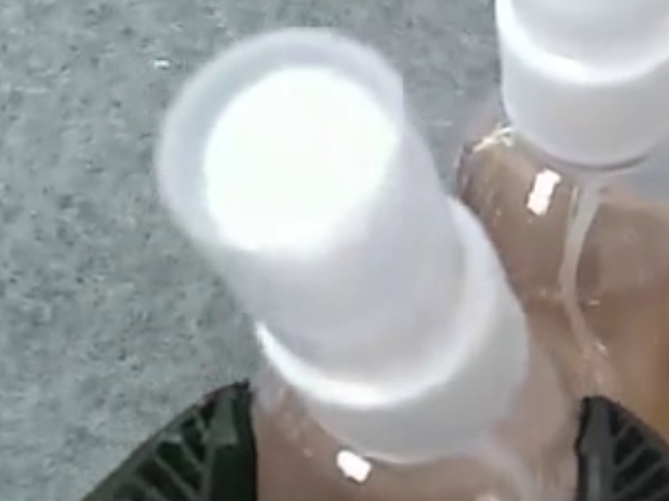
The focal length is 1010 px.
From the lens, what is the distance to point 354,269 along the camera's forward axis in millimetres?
65

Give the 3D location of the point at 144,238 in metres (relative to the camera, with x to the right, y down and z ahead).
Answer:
(-0.045, -0.003, 0.248)

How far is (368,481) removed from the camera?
106 millimetres

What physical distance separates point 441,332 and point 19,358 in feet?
0.571

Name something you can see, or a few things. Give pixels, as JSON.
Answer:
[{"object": "clear white-capped plastic bottle", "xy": [361, 354]}]

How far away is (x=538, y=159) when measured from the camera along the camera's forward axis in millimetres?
120

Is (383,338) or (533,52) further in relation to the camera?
(533,52)

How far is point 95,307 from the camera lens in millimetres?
238

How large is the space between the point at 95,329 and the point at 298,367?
16.4cm

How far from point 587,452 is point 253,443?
0.124 feet

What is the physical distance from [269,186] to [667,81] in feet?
0.192

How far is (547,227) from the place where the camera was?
12.8 centimetres

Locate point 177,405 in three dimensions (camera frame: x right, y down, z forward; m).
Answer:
(-0.034, 0.034, 0.223)

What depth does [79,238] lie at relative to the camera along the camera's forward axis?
0.817ft

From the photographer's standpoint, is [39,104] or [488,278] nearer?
[488,278]

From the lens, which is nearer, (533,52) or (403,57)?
(533,52)

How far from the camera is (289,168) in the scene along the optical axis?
0.063 meters

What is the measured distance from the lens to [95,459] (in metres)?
0.218
